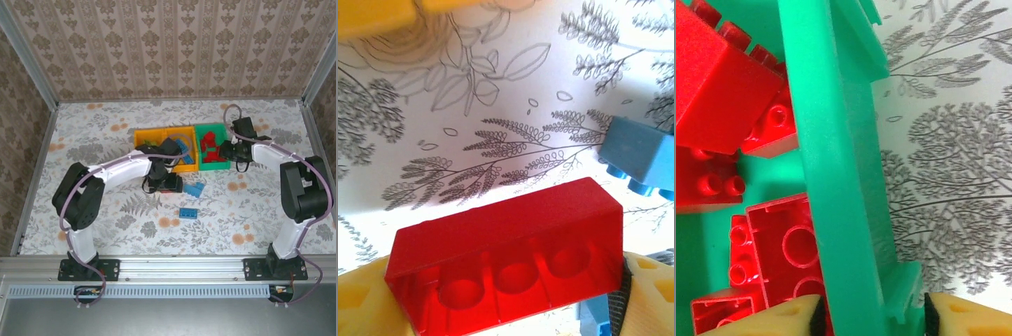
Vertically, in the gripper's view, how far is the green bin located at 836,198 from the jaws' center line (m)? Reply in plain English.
0.042 m up in the wrist view.
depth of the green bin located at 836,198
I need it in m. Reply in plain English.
It's 0.065 m away.
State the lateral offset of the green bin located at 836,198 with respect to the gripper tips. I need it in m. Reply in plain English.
Close to 0.008 m to the left.
